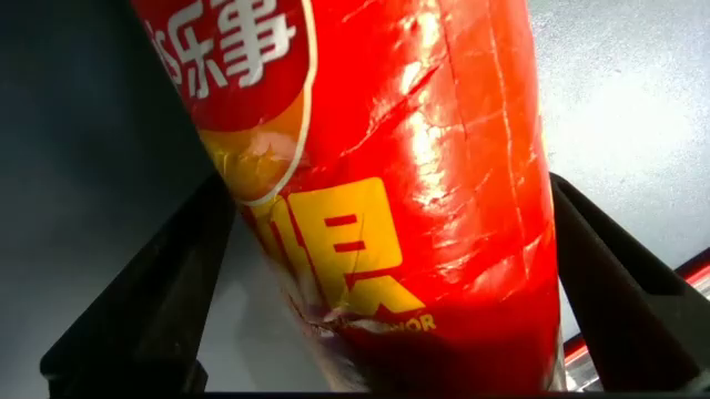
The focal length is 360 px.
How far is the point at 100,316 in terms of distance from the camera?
2.93 inches

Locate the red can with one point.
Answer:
(401, 190)

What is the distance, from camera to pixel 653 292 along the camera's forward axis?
0.078 meters

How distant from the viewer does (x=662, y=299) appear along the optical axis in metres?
0.075

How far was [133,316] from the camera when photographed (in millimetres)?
75

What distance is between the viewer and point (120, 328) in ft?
0.237

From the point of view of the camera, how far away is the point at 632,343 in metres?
0.080

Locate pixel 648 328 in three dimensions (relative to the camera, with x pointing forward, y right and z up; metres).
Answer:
(0.075, 0.061, -0.025)

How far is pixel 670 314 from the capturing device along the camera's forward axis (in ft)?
0.237

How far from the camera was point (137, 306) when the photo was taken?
77 mm

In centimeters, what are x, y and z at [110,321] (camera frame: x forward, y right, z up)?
(7.3, -4.8, -2.3)
